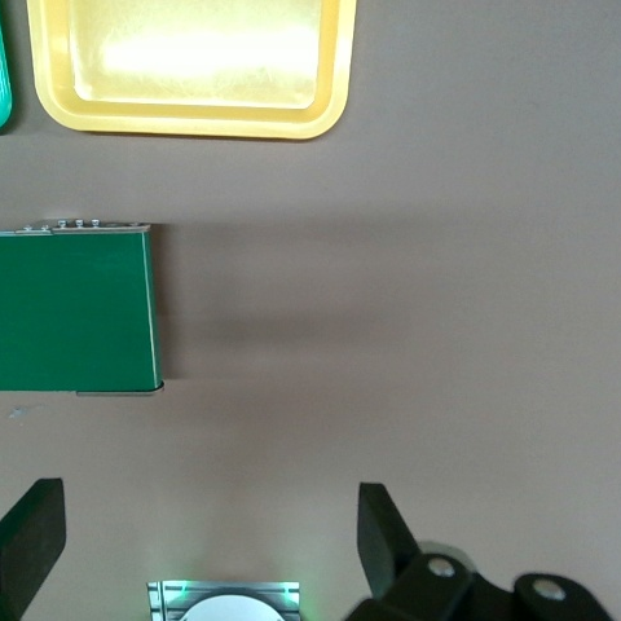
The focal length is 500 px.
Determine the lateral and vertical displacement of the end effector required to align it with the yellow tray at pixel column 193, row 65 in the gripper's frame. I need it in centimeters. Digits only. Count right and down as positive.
[-3.5, -24.4]
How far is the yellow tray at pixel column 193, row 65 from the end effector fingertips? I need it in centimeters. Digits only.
39.2
